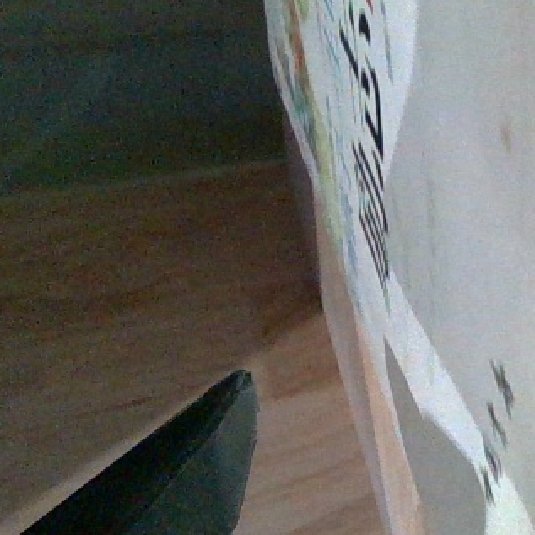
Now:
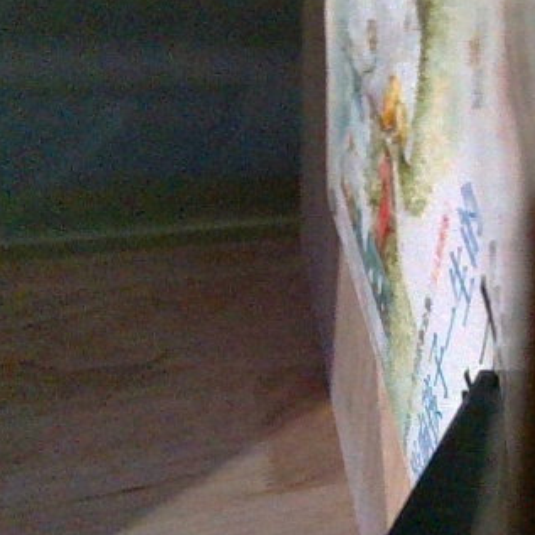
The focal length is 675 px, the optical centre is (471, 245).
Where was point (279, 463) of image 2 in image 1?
[276, 371]
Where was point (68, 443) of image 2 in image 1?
[72, 364]
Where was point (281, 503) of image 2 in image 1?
[278, 408]
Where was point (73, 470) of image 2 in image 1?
[78, 387]
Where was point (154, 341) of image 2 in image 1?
[152, 270]
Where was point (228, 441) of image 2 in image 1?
[226, 355]
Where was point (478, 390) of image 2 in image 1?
on the gripper
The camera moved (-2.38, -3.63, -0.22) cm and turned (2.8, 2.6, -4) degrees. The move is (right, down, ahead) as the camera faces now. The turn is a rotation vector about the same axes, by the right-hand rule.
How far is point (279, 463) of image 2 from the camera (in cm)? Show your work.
Match in image 1: (276, 371)
Lens distortion: small
With the camera's turn undone = (276, 371) rotated by (-2.8, -2.6, 4) degrees = (230, 392)
Shift in y = 392 - 463 = -71 px
Pixels from centre = 392 - 245 = 147 px
Depth = (focal length * move down - pixels from centre * move ahead) / shift = (675 * (-3.63) - 147 * (-0.22)) / (-71) = (-2450.25 - (-32.34)) / (-71) = -2417.91 / (-71) = 34.1 cm
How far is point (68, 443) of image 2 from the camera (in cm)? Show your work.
Match in image 1: (72, 364)
Lens distortion: small
With the camera's turn undone = (72, 364) rotated by (-2.8, -2.6, 4) degrees = (17, 372)
Shift in y = 372 - 443 = -71 px
Pixels from centre = 372 - 245 = 127 px
Depth = (focal length * move down - pixels from centre * move ahead) / shift = (675 * (-3.63) - 127 * (-0.22)) / (-71) = (-2450.25 - (-27.94)) / (-71) = -2422.31 / (-71) = 34.1 cm
